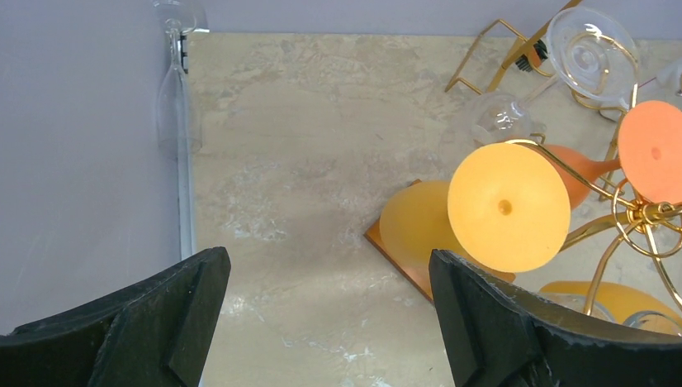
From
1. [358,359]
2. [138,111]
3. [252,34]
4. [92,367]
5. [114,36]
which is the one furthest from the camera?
[252,34]

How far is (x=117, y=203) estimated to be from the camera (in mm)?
324

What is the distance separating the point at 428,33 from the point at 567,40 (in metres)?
0.444

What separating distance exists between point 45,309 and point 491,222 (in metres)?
0.262

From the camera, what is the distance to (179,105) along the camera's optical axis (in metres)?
0.511

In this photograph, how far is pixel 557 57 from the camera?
223 mm

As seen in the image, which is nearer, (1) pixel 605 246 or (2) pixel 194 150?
(2) pixel 194 150

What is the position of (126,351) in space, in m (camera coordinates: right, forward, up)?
(-0.047, 0.078, -0.035)

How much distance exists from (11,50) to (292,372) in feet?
1.410

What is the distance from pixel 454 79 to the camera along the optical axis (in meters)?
0.617

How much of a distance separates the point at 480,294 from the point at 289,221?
0.432 m

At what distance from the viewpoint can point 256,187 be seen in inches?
20.21

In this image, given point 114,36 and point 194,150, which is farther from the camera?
point 194,150

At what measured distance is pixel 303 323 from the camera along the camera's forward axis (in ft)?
1.583

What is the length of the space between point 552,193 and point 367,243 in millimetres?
337

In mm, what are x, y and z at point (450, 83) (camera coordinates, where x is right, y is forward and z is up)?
(189, 614, 189)

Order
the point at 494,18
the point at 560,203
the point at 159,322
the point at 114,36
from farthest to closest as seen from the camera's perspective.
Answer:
the point at 494,18
the point at 114,36
the point at 560,203
the point at 159,322

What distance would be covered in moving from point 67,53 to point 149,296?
0.258 m

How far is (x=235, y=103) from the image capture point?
0.537 metres

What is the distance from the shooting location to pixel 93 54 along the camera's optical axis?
0.991ft

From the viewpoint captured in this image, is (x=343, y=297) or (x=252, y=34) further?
(x=252, y=34)

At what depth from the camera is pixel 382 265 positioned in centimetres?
52.1

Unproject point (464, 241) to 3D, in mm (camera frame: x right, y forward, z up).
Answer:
(69, 198, -27)
